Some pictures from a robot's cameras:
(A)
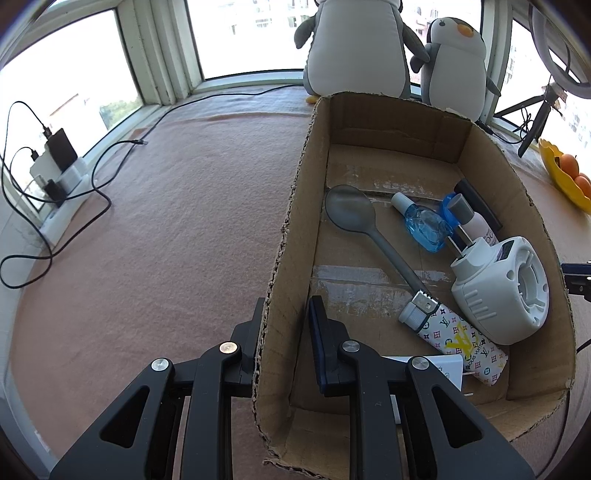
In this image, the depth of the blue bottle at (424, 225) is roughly 5.5 inches.
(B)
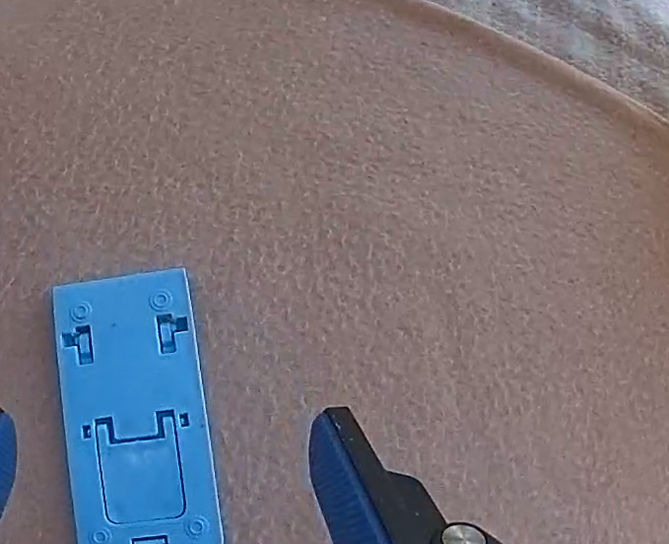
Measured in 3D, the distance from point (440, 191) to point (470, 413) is 2.6 inches.
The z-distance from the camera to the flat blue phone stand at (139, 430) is 5.6 inches.
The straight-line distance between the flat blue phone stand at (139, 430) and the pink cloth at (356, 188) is 3.7 inches.
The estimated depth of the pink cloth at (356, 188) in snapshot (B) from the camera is 7.2 inches.
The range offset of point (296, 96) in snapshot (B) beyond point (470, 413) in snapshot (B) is 1.0 inches.
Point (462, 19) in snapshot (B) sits 8.4 inches from the camera.
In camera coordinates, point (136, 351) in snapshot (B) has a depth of 5.8 inches.
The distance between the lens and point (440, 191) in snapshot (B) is 7.4 inches.
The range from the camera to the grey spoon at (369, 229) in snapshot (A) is 6.0 inches.
